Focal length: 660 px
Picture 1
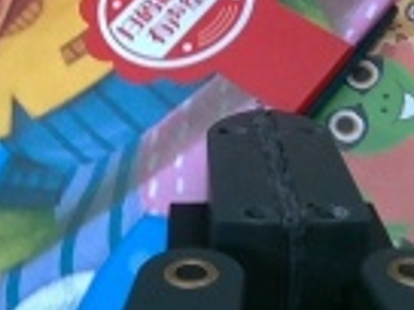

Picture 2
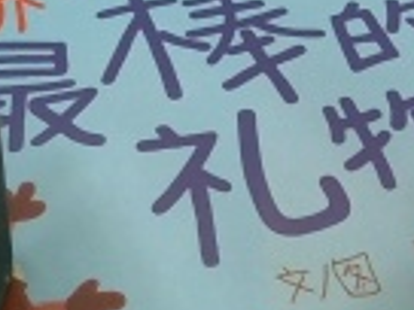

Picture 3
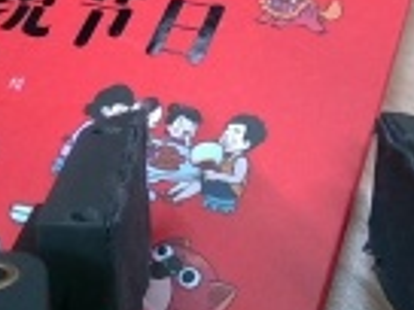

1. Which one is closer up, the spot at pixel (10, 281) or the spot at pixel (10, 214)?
spot at pixel (10, 281)
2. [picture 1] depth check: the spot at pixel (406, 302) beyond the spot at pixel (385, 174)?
no
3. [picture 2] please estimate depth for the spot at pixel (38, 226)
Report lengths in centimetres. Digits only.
10.7
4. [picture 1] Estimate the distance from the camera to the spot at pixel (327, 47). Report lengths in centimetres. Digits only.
11.6
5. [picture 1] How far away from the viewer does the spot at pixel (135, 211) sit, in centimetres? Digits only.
11.0
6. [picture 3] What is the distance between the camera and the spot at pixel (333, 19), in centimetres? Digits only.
12.7
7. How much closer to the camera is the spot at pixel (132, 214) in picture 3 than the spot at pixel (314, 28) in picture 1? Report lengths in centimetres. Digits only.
3.9
